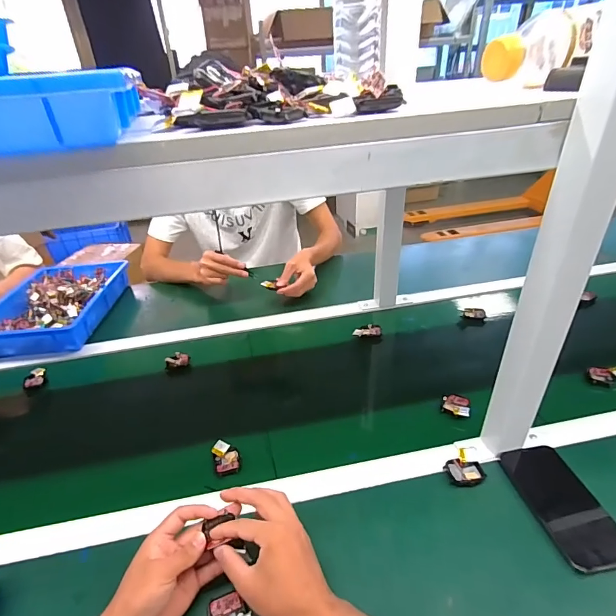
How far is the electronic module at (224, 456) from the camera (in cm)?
58.0
